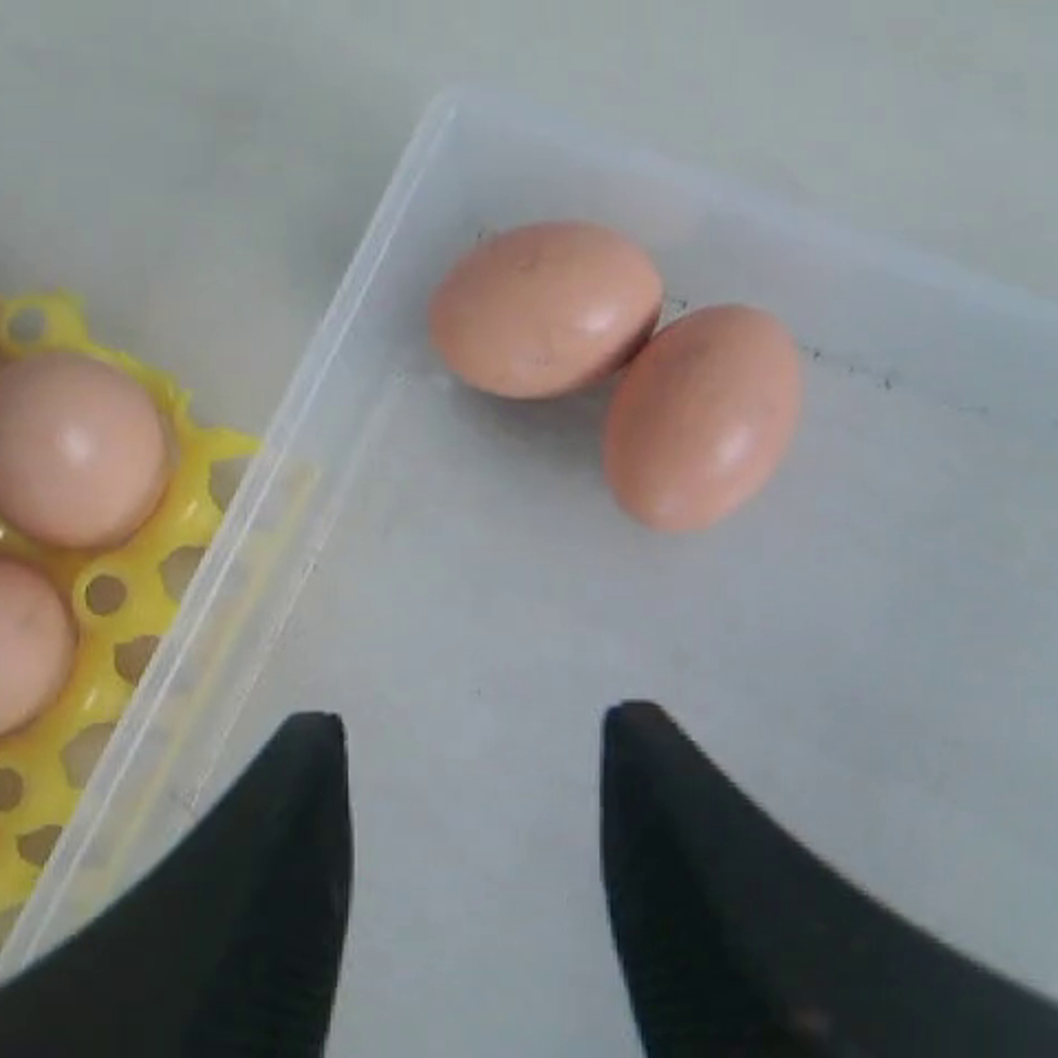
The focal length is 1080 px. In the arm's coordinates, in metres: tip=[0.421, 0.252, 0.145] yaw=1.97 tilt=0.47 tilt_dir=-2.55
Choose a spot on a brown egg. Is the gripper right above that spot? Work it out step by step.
Brown egg: pixel (547, 307)
Spot straight below the gripper: (510, 685)
Gap right in the image ≈ 0.008 m
Gap up in the image ≈ 0.090 m
Image right, in the arm's axes = (cos(yaw), sin(yaw)) = (cos(1.97), sin(1.97)) = (-0.389, 0.921)
Image up, in the arm's axes = (-sin(yaw), cos(yaw)) = (-0.921, -0.389)
Move = gap right * image right + gap up * image up = 0.008 * (-0.389, 0.921) + 0.090 * (-0.921, -0.389) = (-0.086, -0.028) m
New position = tip + move = (0.421, 0.252) + (-0.086, -0.028) = (0.335, 0.224) m
Distance to move = sqrt((-0.086)^2 + (-0.028)^2) = 0.090 m
Lined up (within 0.02 m)? 0.090 >= 0.02, so no
